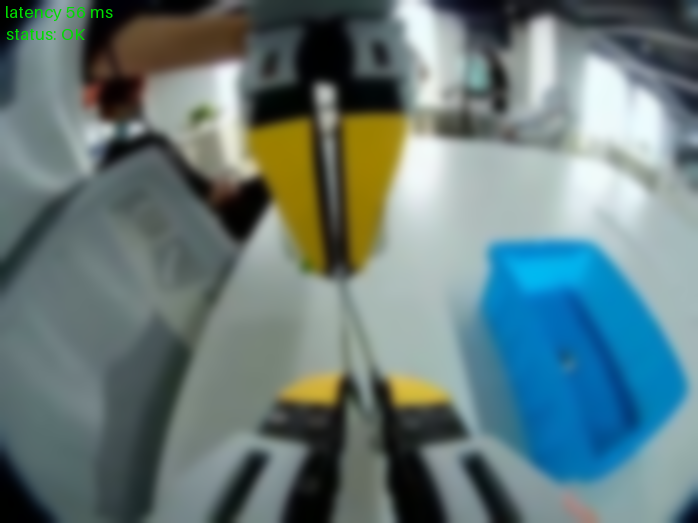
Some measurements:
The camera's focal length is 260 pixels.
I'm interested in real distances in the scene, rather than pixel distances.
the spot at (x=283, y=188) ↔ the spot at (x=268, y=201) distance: 0.923 m
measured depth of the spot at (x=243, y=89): 0.082 m
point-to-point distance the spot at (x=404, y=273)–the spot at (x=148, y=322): 0.237 m
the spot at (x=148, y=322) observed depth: 0.174 m
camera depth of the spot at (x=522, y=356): 0.124 m
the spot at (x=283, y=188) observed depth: 0.071 m
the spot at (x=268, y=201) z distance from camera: 0.927 m
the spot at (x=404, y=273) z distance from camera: 0.232 m
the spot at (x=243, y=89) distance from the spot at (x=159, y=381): 0.214 m
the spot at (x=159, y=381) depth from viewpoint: 0.157 m
